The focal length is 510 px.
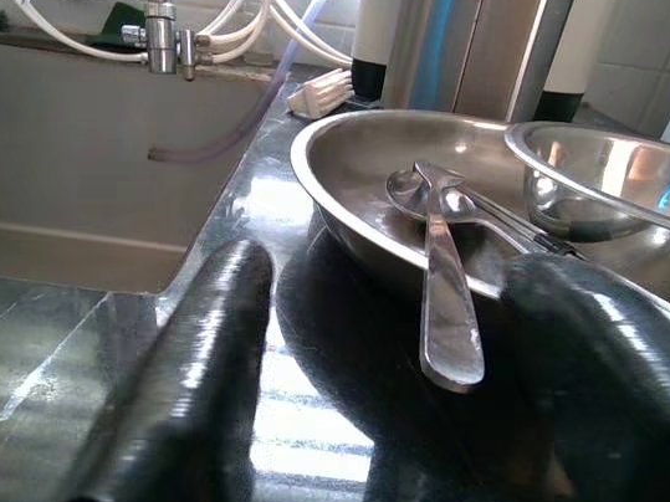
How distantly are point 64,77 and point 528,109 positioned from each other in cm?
47.1

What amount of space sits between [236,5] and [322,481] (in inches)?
20.98

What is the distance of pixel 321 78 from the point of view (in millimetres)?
377

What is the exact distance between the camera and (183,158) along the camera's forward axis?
22.17 inches

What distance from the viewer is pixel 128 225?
1.993 ft

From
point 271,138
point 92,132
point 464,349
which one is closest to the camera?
point 464,349

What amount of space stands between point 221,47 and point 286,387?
14.72 inches

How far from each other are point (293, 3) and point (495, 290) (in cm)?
50.3

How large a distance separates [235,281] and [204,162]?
0.514m

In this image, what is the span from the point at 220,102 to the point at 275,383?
0.466 m

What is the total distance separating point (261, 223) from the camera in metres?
0.202

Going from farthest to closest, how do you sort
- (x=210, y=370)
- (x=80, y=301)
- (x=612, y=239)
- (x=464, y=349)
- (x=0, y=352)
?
(x=612, y=239) > (x=80, y=301) > (x=0, y=352) > (x=464, y=349) > (x=210, y=370)

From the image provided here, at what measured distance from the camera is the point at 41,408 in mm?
105

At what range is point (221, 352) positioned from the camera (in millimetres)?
63

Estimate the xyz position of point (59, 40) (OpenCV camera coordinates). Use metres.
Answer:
(-0.280, -0.214, 0.488)

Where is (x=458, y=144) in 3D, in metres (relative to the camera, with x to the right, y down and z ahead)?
(0.066, -0.057, 0.268)

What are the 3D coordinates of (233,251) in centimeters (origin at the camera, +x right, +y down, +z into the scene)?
(-1.9, 0.0, 9.2)

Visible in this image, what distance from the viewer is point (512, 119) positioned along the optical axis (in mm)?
345

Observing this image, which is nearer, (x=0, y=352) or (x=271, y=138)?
(x=0, y=352)

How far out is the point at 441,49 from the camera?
332 millimetres

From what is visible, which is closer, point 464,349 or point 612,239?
point 464,349

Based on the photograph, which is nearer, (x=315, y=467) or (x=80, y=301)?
(x=315, y=467)

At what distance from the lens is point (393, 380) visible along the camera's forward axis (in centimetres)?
13.0
